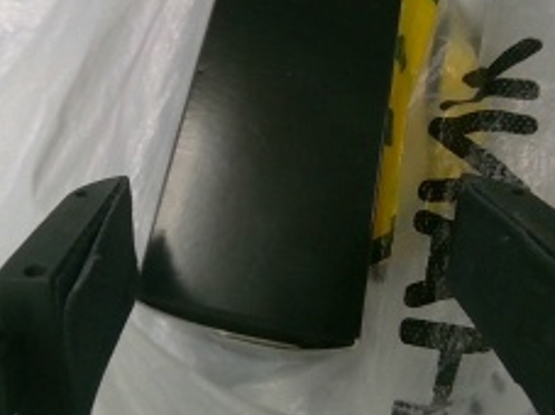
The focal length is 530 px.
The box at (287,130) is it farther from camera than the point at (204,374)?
no
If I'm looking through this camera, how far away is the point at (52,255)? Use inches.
2.6
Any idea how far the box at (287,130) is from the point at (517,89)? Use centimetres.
5.9
